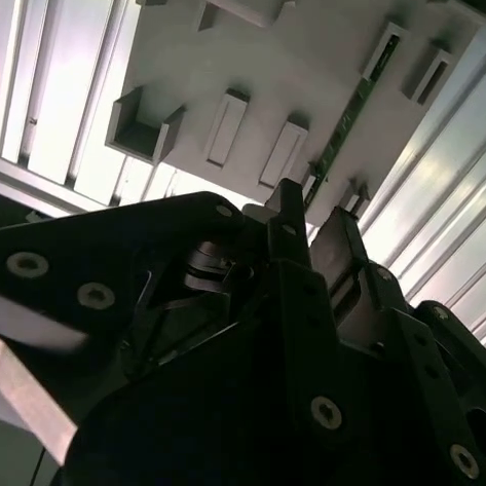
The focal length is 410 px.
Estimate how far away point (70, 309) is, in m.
0.067
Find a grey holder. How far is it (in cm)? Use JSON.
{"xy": [146, 142], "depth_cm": 29.2}
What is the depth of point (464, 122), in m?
0.301
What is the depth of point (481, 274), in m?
0.371
